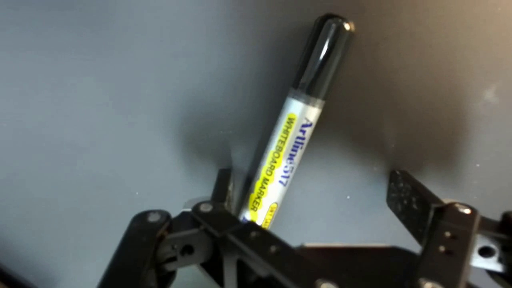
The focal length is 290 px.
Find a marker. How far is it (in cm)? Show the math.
Position in the image: (295, 128)
Edges: (279, 113), (314, 127)
Apparent size = sqrt((314 - 279)**2 + (127 - 113)**2) = 38 px
Real size ~ 1.9 cm
Distance from the camera = focal length * real size / apparent size = 290 * 1.9 / 38 = 14.5 cm
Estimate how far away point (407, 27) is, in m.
0.14
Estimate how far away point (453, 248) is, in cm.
8.6
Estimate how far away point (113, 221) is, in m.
0.18
